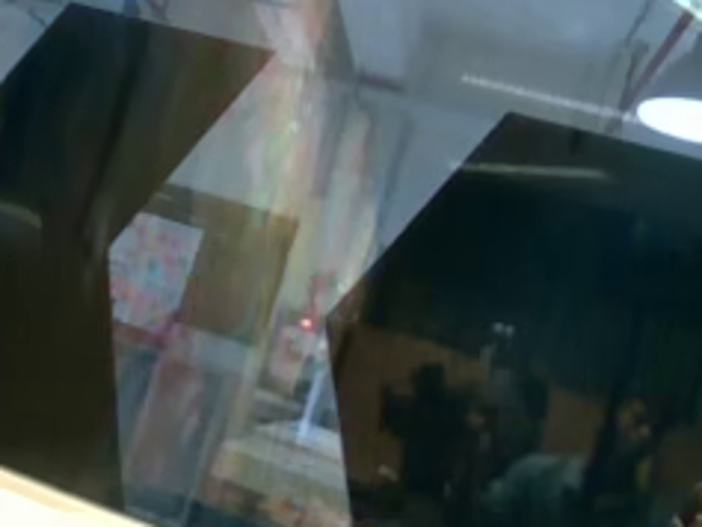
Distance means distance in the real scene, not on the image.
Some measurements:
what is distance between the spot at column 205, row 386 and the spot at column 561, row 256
30.7 cm
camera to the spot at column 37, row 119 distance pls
82.8 cm
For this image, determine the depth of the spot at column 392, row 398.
79.9 cm
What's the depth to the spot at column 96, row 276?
82.0 cm
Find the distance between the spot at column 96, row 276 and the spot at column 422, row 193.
28.7 cm
